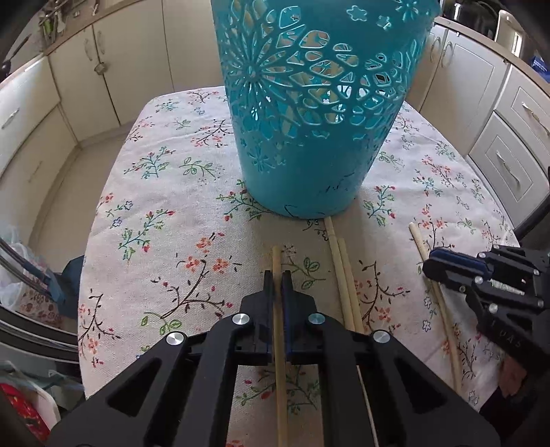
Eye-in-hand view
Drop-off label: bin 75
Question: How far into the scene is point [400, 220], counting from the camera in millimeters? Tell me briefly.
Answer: The camera is separated from point [400, 220] by 158 millimetres.

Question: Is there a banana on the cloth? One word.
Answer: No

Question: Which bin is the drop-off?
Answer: Bin 75

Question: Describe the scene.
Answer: A teal container with cut-out flower patterns stands on a surface covered with a floral-print cloth, and several thin wooden sticks lie in front of it. Black gripper parts reach in from the bottom and the right side. Pale cabinets and drawers line the background.

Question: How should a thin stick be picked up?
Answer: Grip it gently near the middle so it doesn't snap or roll away.

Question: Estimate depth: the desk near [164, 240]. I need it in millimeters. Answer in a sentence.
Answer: The desk near [164, 240] appears at a camera distance of 134 millimetres.

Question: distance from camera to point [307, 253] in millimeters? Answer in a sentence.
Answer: Seen from the camera, point [307, 253] lies at a depth of 137 millimetres.

